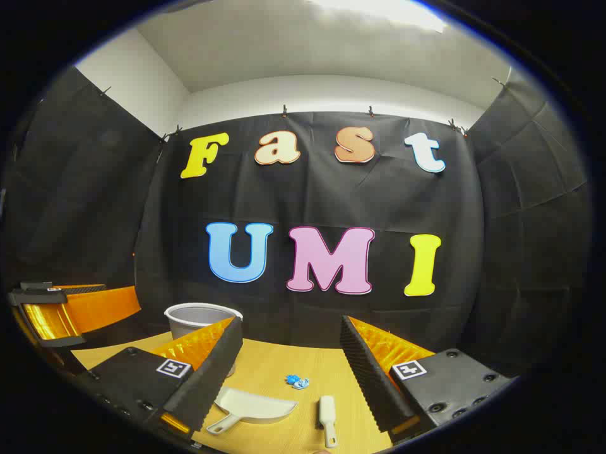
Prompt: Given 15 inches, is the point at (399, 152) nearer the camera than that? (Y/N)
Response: N

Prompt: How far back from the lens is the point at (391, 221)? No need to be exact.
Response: Depth: 31 inches.

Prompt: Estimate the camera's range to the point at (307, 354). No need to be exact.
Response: The point at (307, 354) sits about 26 inches away.

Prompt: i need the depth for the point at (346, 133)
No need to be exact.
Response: Roughly 37 inches.

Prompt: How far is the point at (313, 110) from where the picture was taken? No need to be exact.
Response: That's 41 inches.

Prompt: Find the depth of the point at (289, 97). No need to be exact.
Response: Around 43 inches.

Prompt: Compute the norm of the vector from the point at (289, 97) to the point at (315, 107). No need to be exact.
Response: roughly 9 inches

